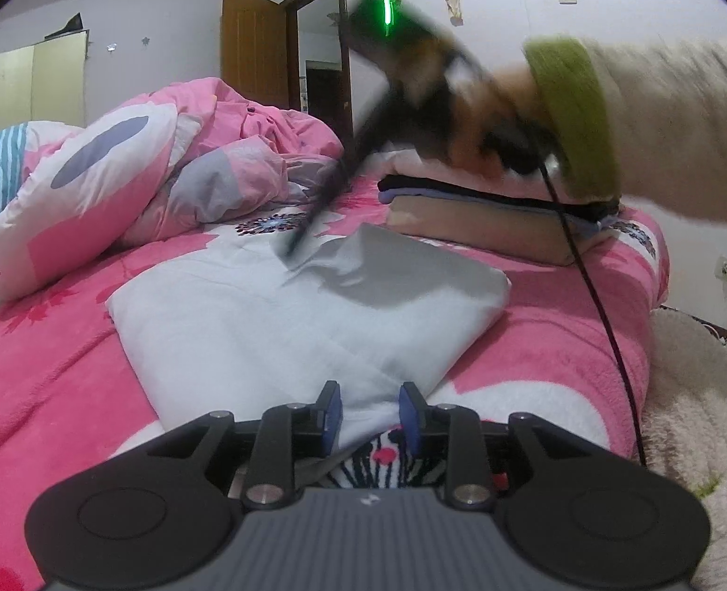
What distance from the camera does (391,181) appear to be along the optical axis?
0.451 meters

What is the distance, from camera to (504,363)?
7.06 inches

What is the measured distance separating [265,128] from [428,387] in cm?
105.8

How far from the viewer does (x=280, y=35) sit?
7.962ft

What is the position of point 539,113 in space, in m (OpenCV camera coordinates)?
(0.130, -0.137, 0.211)

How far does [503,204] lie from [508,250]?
0.163 ft

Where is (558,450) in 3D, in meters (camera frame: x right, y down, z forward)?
(0.050, 0.039, 0.073)

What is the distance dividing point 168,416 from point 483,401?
0.150 metres

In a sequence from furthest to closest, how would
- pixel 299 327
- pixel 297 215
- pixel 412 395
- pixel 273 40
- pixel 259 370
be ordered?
pixel 273 40 > pixel 297 215 > pixel 299 327 > pixel 259 370 > pixel 412 395

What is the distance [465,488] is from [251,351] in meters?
0.137

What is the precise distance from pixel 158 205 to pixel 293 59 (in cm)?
301.7

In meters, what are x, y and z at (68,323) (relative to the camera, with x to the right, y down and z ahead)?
(-0.318, 0.027, 0.276)

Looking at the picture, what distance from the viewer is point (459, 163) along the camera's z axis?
0.249m

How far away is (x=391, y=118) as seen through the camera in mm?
220

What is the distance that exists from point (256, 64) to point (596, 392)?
3.131 metres

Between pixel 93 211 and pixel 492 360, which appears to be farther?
pixel 93 211

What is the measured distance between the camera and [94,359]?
0.212m

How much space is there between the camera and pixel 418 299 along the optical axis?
19.4cm

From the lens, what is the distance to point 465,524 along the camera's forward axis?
1.94 inches

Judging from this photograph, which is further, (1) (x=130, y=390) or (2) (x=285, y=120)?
(2) (x=285, y=120)

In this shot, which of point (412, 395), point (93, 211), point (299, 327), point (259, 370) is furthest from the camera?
point (93, 211)

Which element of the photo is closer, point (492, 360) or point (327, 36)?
point (492, 360)

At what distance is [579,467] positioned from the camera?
58mm
